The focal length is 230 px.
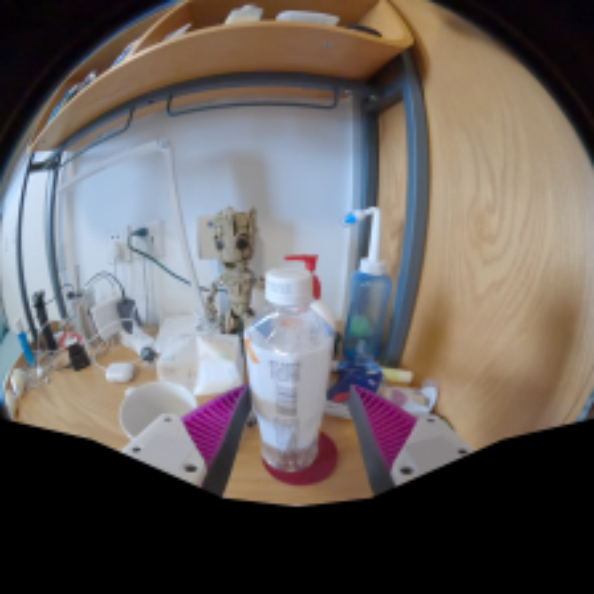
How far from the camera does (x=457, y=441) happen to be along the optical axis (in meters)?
0.063

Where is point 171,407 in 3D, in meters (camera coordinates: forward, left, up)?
(0.204, 0.140, -0.122)

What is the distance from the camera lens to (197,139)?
0.362 m

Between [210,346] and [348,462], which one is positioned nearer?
[348,462]

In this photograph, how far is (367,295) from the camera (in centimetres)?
33.1

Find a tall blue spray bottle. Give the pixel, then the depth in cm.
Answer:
(367, 298), 33.3 cm

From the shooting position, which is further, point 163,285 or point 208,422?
point 163,285

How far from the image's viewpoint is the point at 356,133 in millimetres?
382

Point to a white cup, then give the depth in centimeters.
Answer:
(155, 409), 19.1 centimeters

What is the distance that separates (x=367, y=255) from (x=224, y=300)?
30.5 centimetres

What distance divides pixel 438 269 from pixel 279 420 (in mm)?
264

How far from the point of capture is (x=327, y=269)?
19.97 inches

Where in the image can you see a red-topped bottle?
(311, 263)

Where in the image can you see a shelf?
[253, 54]

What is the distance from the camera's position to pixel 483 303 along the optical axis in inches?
7.36

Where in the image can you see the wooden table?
[75, 420]

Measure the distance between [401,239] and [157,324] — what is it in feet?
1.808

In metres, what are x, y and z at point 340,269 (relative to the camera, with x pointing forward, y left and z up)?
(0.513, -0.095, 0.060)

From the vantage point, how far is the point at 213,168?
39.4 centimetres

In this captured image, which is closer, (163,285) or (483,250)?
(483,250)

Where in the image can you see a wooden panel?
(505,266)

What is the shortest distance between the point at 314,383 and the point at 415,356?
26.0 cm

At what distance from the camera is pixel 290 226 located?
46.2cm
